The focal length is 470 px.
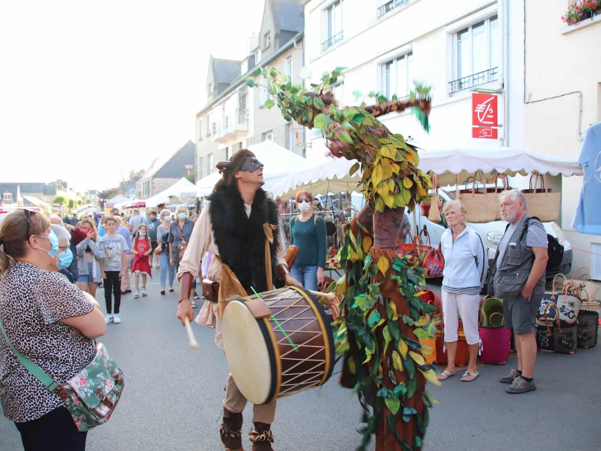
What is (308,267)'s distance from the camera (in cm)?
651

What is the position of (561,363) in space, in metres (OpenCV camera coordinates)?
(2.77, 1.46, 5.02)

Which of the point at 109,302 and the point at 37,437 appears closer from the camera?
the point at 37,437

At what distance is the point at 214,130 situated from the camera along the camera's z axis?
33.5m

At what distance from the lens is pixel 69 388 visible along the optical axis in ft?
7.01

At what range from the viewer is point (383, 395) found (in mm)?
2631

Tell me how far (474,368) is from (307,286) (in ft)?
8.33

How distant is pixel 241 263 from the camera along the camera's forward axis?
3.01m

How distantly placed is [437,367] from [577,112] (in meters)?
7.47

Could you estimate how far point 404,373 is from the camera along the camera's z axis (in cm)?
262

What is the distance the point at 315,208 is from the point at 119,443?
7822 millimetres

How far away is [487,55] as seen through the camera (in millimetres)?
11985

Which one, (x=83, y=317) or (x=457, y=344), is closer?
(x=83, y=317)

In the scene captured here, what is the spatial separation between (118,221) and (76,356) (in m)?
6.47

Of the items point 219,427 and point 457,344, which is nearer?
point 219,427

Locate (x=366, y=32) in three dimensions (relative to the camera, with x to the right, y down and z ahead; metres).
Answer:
(2.22, -6.51, 15.86)

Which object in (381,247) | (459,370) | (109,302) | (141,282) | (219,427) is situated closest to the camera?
(381,247)

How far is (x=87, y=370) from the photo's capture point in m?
2.21

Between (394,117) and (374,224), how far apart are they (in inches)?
486

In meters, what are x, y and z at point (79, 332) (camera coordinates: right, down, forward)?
(-1.07, 0.52, 2.24)

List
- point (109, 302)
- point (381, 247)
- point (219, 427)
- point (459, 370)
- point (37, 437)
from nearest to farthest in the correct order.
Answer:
point (37, 437), point (381, 247), point (219, 427), point (459, 370), point (109, 302)

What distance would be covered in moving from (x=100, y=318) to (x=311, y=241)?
4283mm

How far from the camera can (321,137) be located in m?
2.81
